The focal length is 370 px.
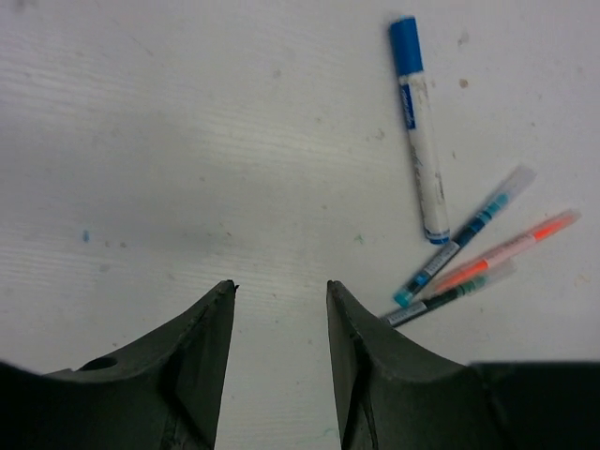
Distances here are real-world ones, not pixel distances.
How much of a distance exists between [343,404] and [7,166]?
187mm

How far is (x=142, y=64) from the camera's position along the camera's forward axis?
0.596 ft

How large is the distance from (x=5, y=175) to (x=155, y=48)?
0.311ft

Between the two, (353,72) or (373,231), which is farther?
(373,231)

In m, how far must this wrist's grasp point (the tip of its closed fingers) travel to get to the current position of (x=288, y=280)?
0.084

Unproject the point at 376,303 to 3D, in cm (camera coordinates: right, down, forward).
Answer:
(5.0, 5.3, 25.7)

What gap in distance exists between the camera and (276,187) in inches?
8.52

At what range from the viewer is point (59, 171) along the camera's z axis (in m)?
0.180

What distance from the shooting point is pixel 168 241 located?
203 millimetres

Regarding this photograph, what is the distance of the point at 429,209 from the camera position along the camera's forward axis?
24.5cm

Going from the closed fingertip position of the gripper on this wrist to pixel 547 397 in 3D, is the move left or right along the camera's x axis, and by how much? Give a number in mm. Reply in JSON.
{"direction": "right", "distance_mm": 30}

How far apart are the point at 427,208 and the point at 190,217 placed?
0.499 feet

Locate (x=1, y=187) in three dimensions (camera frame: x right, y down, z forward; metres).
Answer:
(-0.146, -0.020, 0.174)

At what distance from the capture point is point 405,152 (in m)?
0.239

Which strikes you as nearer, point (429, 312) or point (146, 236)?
point (146, 236)

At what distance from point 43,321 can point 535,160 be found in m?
0.340

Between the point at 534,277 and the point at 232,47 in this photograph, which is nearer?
the point at 232,47

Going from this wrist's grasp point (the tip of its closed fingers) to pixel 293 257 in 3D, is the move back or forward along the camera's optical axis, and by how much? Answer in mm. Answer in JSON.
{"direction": "forward", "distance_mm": 81}

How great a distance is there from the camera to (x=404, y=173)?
0.242 metres

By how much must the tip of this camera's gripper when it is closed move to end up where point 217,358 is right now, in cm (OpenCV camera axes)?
(-1.8, 1.4, -4.0)

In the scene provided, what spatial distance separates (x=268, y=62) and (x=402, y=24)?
0.080m

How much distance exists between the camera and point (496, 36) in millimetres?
242

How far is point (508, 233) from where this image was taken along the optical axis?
0.926 ft

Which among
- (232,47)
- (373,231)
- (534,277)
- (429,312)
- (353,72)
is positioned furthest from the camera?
(534,277)

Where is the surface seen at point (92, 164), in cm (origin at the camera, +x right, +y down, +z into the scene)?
(-10.8, -3.2, 18.4)

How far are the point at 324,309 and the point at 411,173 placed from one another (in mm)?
107

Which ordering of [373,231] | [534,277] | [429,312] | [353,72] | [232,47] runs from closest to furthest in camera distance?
1. [232,47]
2. [353,72]
3. [373,231]
4. [429,312]
5. [534,277]
